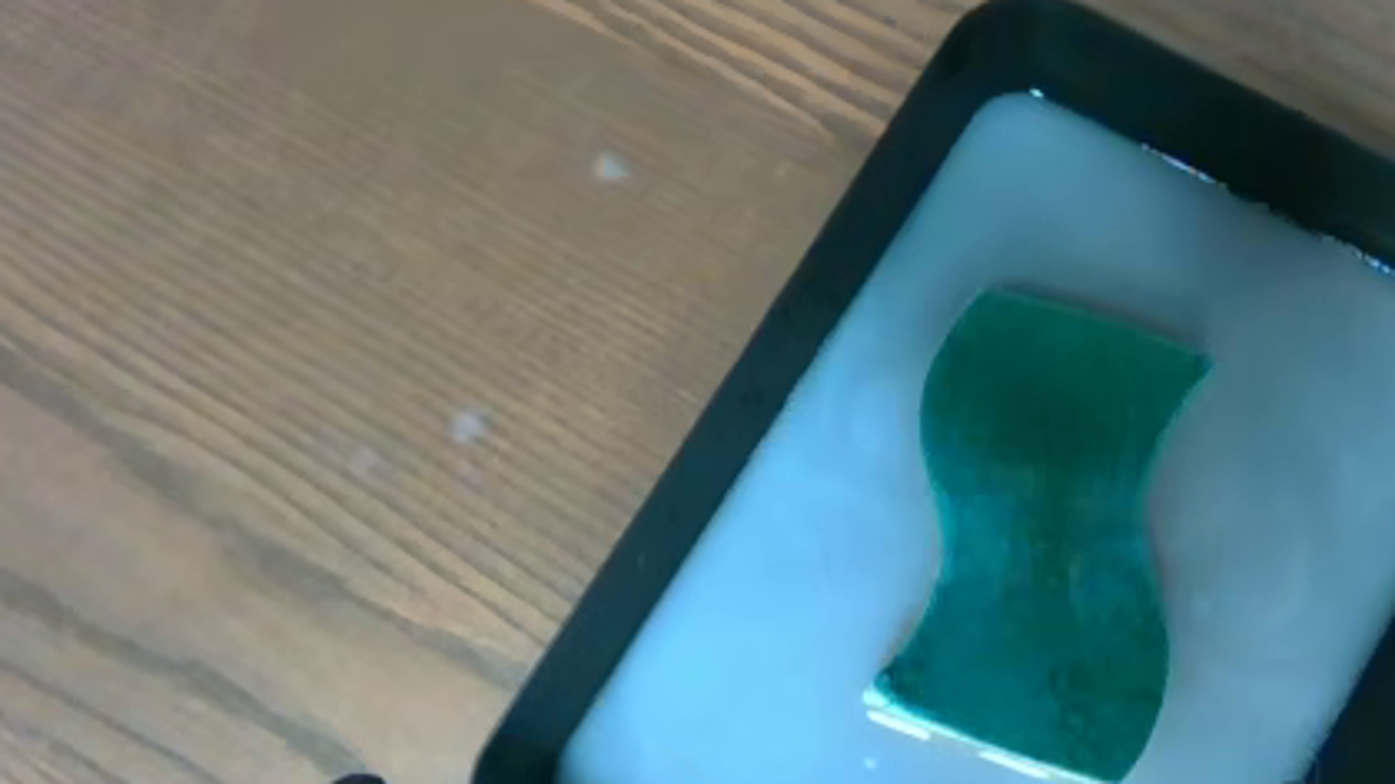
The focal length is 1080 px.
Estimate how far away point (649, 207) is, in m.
0.331
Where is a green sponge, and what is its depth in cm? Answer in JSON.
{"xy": [1027, 669], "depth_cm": 26.2}
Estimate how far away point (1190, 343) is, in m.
0.302
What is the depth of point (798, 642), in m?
0.296
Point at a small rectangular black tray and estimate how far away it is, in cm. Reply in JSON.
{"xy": [1041, 44], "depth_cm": 29.7}
